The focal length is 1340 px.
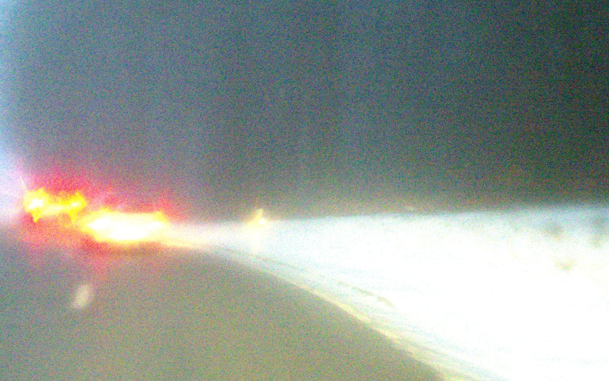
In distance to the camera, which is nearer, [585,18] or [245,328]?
[245,328]

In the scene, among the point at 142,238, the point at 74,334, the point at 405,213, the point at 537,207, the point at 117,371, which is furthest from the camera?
the point at 405,213

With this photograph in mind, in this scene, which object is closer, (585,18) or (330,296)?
(330,296)

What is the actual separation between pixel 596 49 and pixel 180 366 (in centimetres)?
1508

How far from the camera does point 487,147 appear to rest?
28864 mm

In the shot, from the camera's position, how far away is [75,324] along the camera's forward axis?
1401cm

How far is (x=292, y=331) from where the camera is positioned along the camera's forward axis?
46.3 ft

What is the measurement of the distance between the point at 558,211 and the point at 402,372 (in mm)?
11252

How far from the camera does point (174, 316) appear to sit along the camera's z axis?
1532cm

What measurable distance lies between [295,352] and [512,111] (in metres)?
16.6

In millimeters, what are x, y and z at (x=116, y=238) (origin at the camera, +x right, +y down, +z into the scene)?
(-4120, 1039, 29293)

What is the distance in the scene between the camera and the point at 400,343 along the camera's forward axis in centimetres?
1297

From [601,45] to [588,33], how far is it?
2.39 m

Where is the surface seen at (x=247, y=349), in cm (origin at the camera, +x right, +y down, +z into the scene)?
(-53, 145, 1233)

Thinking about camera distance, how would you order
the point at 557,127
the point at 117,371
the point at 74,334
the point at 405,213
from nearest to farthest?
the point at 117,371 → the point at 74,334 → the point at 557,127 → the point at 405,213

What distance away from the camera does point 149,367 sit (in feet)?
35.1

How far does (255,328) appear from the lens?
45.2 feet

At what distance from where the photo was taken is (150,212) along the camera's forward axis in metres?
29.4

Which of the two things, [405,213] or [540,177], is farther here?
[405,213]

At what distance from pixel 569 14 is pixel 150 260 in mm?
10588

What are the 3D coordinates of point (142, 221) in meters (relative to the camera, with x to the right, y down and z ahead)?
(-3.55, 0.67, 29.40)

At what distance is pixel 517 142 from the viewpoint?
25.4 metres

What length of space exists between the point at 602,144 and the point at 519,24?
12.9 feet
